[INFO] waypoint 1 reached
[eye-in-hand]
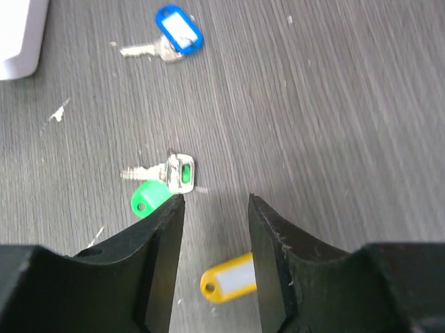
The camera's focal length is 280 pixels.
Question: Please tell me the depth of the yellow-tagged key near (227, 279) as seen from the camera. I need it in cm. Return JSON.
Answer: {"answer_cm": 17.5}

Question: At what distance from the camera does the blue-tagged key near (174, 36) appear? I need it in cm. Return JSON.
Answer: {"answer_cm": 20.7}

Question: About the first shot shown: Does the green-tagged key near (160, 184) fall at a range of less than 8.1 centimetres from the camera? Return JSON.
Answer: {"answer": false}

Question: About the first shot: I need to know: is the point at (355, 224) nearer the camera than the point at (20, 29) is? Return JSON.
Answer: {"answer": true}

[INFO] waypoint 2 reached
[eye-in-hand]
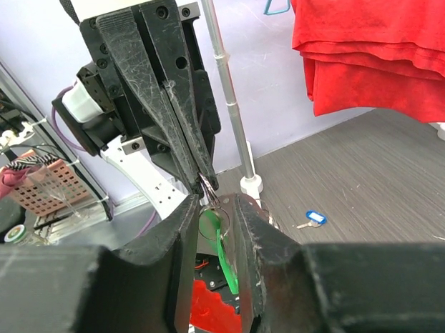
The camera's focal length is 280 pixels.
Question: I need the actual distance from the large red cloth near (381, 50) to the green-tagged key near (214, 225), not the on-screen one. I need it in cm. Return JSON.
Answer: {"answer_cm": 52.1}

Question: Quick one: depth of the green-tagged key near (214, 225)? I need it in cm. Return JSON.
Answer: {"answer_cm": 15.6}

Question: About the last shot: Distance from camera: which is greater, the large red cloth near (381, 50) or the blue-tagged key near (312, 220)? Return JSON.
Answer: {"answer": "blue-tagged key"}

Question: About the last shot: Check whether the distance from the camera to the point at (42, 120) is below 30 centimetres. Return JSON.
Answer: {"answer": false}

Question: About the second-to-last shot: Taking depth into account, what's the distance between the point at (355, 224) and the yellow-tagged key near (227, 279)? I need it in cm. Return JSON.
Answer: {"answer_cm": 8.7}

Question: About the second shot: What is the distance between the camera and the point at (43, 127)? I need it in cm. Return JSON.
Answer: {"answer_cm": 66.9}

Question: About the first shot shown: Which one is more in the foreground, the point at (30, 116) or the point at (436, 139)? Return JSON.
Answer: {"answer": "point at (436, 139)"}

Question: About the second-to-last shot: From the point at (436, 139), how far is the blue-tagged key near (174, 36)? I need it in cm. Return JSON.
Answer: {"answer_cm": 19.0}

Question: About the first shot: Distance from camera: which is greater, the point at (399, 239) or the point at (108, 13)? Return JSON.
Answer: {"answer": "point at (108, 13)"}

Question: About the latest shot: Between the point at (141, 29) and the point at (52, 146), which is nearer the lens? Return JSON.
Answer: {"answer": "point at (141, 29)"}

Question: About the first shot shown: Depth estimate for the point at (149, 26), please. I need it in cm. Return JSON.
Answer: {"answer_cm": 21.7}

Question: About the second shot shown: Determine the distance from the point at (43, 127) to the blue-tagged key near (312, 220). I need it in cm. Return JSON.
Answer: {"answer_cm": 67.0}

